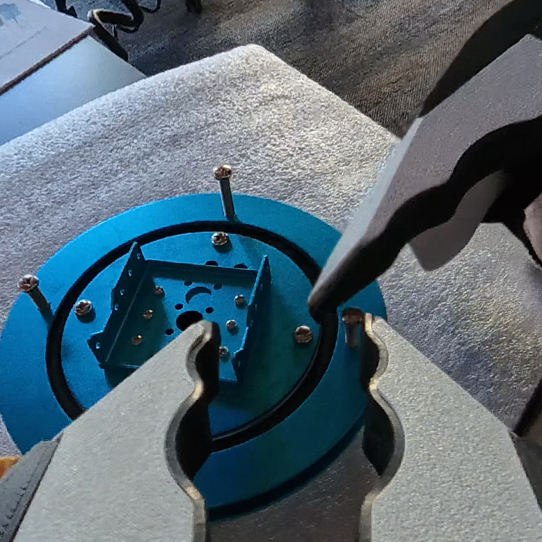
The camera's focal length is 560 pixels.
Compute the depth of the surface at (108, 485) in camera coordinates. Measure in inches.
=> It's roughly 3.2 inches from the lens.
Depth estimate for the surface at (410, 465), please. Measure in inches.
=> The surface at (410, 465) sits about 3.3 inches away.
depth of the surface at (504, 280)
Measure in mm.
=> The surface at (504, 280) sits about 211 millimetres away.
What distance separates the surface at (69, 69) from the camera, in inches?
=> 13.7 inches from the camera.
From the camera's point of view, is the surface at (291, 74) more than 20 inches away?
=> No
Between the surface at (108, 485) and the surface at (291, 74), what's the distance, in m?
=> Somewhere around 0.275 metres.
